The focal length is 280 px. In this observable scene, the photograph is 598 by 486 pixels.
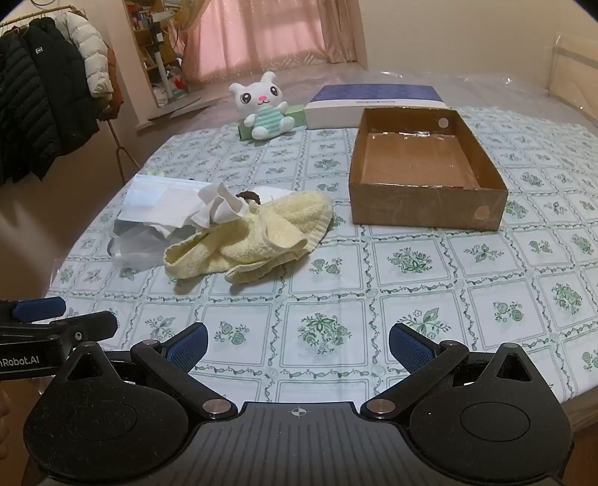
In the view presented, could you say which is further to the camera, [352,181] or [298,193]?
[298,193]

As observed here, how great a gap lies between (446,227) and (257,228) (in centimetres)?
24.6

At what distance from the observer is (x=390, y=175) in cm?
44.4

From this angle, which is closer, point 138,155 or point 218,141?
point 218,141

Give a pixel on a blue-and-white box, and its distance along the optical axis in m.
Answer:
(374,101), 0.590 m

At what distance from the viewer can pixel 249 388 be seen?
24.5 cm

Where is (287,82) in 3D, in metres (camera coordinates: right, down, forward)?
(-0.051, -0.912, 1.246)

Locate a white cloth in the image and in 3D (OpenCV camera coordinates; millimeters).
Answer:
(209, 206), at (-105, -63, 320)

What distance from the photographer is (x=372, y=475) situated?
0.04 m

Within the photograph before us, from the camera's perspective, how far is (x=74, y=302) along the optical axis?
0.36 metres

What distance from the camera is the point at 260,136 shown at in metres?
0.63

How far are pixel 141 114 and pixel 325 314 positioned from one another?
75.25 inches

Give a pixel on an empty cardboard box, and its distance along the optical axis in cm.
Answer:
(422, 204), 32.3 cm

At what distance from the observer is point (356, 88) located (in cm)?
71.4

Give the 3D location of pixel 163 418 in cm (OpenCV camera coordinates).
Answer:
(-2.9, 3.5, 4.8)

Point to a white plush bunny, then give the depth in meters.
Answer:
(265, 108), 0.615 meters

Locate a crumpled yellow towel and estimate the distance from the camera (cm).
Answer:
[254, 239], 32.0 cm

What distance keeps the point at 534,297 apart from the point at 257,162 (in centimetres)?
55.2

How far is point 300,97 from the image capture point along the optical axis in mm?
921

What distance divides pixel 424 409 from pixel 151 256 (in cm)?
41.4

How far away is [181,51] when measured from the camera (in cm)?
169.4
